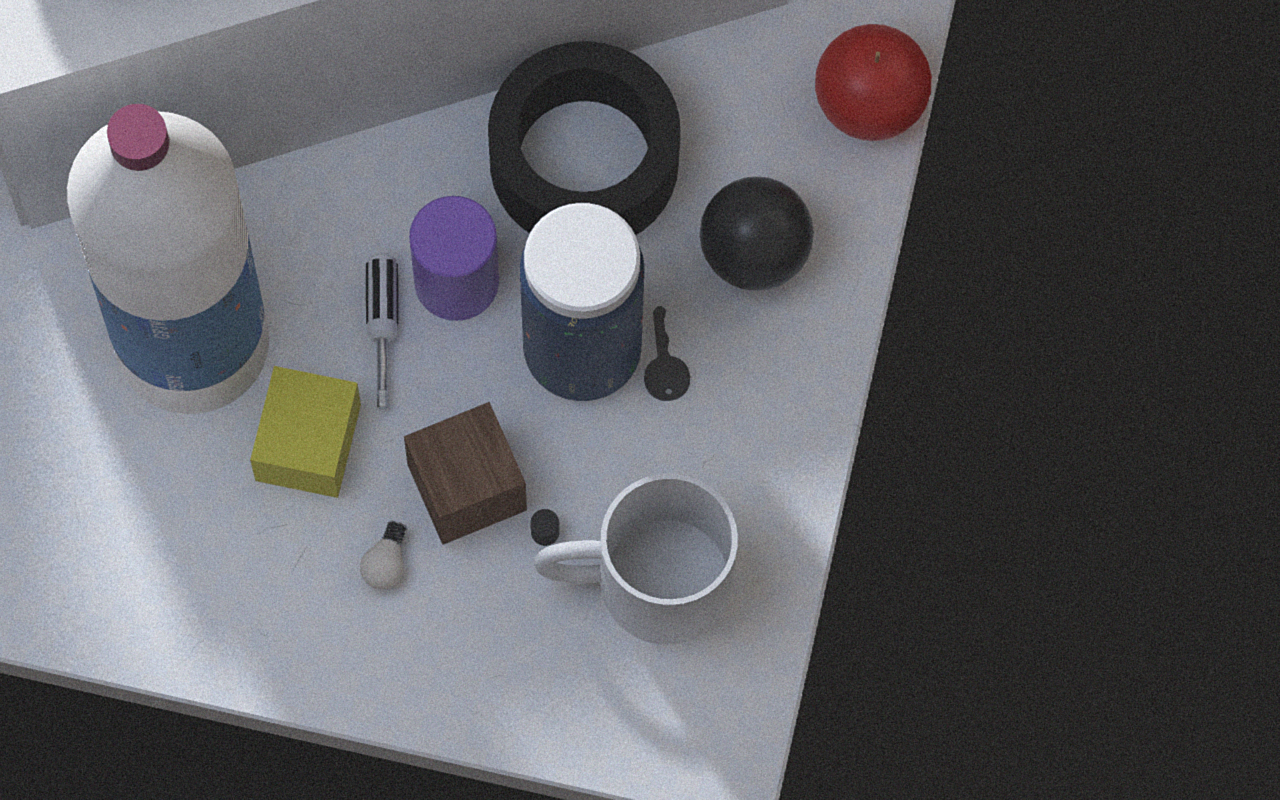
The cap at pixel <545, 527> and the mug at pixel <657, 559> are 7 cm apart.
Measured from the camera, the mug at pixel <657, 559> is 234 cm away.
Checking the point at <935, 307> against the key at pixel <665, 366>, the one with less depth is the key at pixel <665, 366>.
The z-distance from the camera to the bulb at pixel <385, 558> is 231 cm.
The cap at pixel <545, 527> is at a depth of 233 cm.
